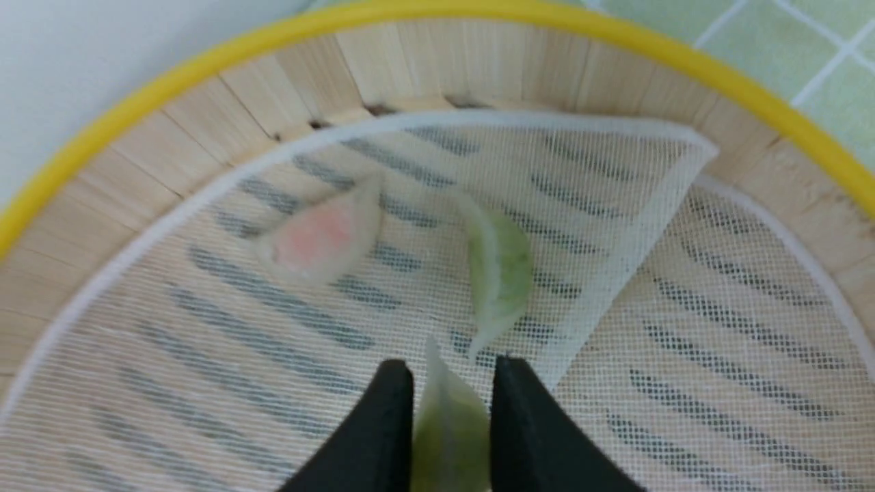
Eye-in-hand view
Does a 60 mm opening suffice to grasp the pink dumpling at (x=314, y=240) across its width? Yes
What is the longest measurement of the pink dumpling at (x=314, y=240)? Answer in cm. 3.9 cm
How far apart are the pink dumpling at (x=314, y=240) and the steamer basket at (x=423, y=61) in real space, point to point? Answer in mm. 66 mm
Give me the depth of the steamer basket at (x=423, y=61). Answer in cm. 19.3 cm
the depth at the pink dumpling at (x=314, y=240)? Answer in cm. 19.8 cm
